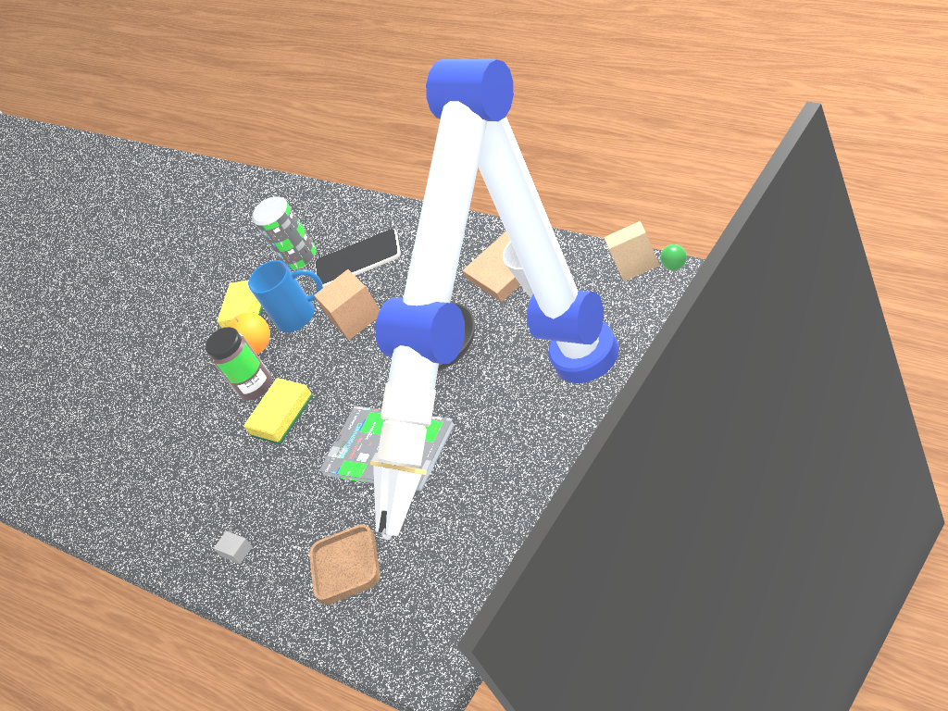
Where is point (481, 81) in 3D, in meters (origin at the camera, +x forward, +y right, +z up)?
(1.967, 0.010, 0.341)

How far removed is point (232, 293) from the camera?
8.893 ft

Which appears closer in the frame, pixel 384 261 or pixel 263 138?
pixel 384 261

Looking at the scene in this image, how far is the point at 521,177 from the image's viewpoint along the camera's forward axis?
209.3cm

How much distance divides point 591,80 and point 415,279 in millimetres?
1913

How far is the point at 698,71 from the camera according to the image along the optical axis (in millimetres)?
3638

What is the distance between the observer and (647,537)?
188.8 centimetres

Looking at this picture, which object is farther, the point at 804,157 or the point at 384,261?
the point at 384,261

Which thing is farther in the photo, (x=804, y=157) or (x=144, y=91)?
(x=144, y=91)

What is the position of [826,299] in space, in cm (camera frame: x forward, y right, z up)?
(212.1, 47.1, 7.5)

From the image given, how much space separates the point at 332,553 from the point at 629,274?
2.019ft

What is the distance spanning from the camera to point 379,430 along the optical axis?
7.891 feet

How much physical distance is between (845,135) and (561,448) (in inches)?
54.41

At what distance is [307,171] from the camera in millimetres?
3960

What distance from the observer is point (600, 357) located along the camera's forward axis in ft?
7.544

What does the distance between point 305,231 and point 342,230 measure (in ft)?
0.230

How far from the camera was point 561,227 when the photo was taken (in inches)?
136.79

